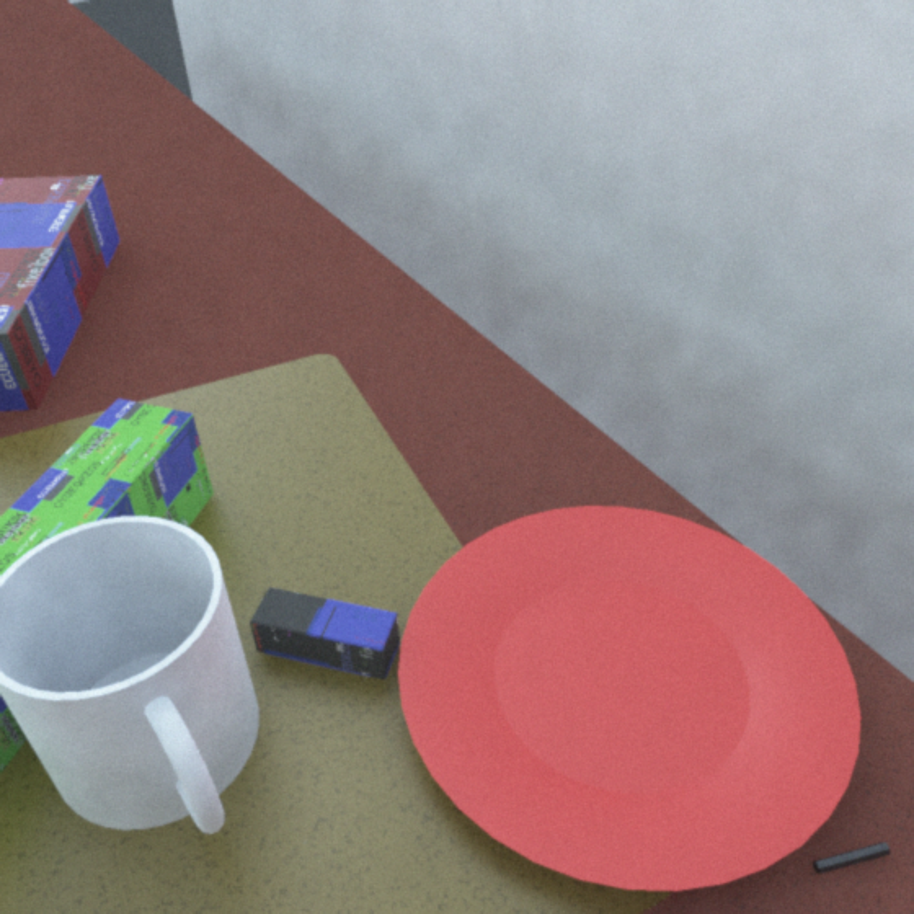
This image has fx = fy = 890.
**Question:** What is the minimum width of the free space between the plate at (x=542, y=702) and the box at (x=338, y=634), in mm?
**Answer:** 4 millimeters

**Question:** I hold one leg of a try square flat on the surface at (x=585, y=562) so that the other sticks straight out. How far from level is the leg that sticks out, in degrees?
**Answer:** 69 deg

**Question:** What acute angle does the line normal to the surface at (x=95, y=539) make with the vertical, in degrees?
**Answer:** 90 deg

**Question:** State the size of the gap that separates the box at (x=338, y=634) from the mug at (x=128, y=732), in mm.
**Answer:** 13 millimeters

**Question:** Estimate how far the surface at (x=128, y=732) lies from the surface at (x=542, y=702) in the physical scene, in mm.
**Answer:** 182 millimeters

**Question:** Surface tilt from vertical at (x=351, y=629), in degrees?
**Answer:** 90 deg

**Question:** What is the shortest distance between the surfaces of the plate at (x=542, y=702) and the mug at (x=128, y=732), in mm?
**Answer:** 66 millimeters

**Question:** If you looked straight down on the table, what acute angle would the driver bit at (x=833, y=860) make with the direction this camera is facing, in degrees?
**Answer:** 76 deg

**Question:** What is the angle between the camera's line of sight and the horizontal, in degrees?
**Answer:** 41 deg

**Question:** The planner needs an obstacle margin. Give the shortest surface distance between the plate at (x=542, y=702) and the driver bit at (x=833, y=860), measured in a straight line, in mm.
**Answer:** 13 millimeters

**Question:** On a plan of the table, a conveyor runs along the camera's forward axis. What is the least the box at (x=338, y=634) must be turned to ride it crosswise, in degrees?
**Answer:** 15 deg

